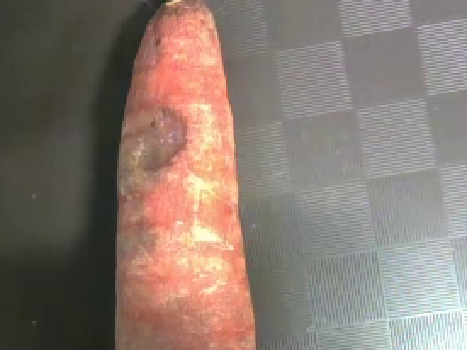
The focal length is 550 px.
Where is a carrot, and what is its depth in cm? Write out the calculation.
Location: (185, 328)
Edge pixels: (118, 257), (243, 257)
Size in pixels = 243 - 118 = 125 px
Real size ≈ 1.9 cm
Distance = focal length × real size / size in pixels = 550 × 1.9 / 125 = 8.4 cm
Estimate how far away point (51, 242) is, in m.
0.104
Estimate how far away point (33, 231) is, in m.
0.105
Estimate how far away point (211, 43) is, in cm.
9.1
